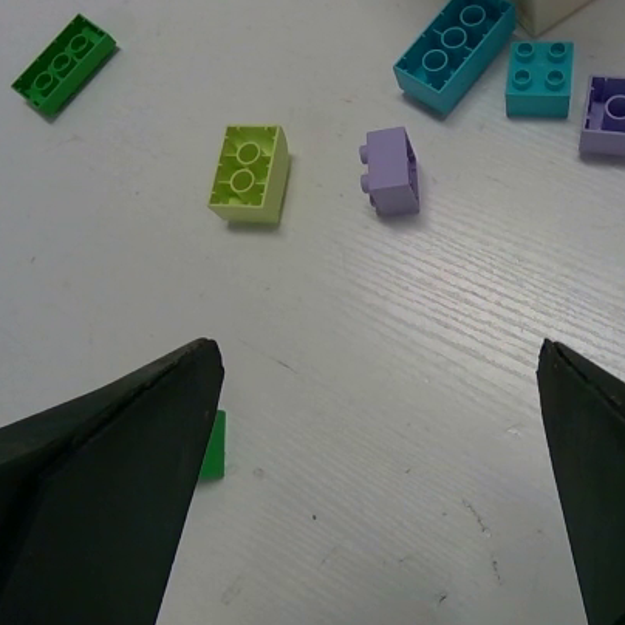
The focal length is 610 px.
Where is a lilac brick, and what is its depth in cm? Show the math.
Pixel: (389, 181)
Edge pixels: (386, 131), (391, 214)
Apparent span = √((391 - 386)² + (214 - 131)²) = 83 px
Actual span ≈ 4.1 cm
Depth = focal length × actual span / apparent span = 610 × 4.1 / 83 = 30.1 cm
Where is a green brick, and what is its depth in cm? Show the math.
Pixel: (82, 47)
Edge pixels: (30, 104), (100, 28)
Apparent span = √((100 - 30)² + (104 - 28)²) = 103 px
Actual span ≈ 6.5 cm
Depth = focal length × actual span / apparent span = 610 × 6.5 / 103 = 38.5 cm
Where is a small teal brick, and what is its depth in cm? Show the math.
Pixel: (539, 76)
Edge pixels: (539, 42), (539, 116)
Apparent span = 116 - 42 = 74 px
Actual span ≈ 3.7 cm
Depth = focal length × actual span / apparent span = 610 × 3.7 / 74 = 30.5 cm
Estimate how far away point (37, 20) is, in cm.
40.7
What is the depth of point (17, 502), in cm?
7.2
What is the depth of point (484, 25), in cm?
31.4
